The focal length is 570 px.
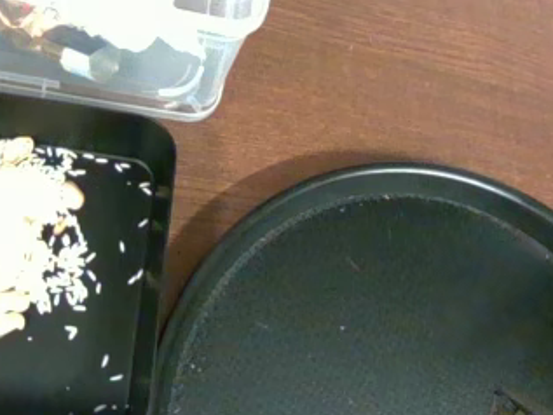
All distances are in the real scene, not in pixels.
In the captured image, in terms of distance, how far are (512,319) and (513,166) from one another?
4.86 inches

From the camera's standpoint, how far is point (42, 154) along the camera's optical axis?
34.6 centimetres

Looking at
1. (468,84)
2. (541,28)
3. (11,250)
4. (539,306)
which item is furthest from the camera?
(541,28)

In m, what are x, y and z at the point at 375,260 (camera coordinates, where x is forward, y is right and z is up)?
(0.386, 0.065, -0.036)

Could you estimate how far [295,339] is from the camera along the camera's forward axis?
35.0cm

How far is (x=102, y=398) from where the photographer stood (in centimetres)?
30.4

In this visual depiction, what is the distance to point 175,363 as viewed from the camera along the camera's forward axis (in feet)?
1.024

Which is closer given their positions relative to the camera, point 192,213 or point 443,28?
point 192,213

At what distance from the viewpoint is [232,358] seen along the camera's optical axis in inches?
13.17

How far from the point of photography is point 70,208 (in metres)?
0.337

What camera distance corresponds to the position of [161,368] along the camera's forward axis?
0.998ft

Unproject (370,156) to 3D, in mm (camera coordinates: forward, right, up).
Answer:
(422, 67, 37)

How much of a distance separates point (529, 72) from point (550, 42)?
45 millimetres

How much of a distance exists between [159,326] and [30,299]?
77mm

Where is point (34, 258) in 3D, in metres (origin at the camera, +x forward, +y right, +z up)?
(0.317, -0.142, -0.030)

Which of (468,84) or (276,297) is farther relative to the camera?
(468,84)

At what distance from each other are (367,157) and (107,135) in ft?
0.608

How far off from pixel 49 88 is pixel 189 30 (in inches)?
4.63

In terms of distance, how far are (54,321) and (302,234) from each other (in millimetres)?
165

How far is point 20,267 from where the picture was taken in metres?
0.309

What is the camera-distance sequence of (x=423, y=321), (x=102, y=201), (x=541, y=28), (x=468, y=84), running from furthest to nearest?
(x=541, y=28) > (x=468, y=84) > (x=423, y=321) > (x=102, y=201)

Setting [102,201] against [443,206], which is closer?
[102,201]

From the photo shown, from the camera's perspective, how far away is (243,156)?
0.391 m
